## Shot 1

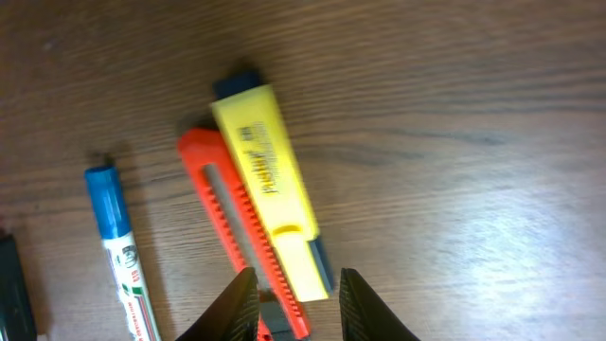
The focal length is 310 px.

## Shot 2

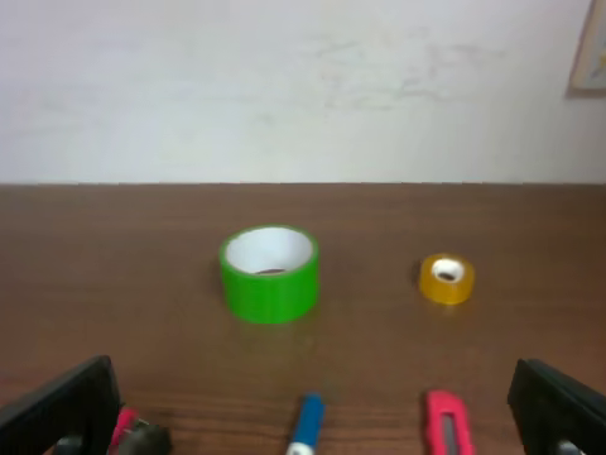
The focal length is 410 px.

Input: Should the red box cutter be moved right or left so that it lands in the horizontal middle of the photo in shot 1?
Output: right
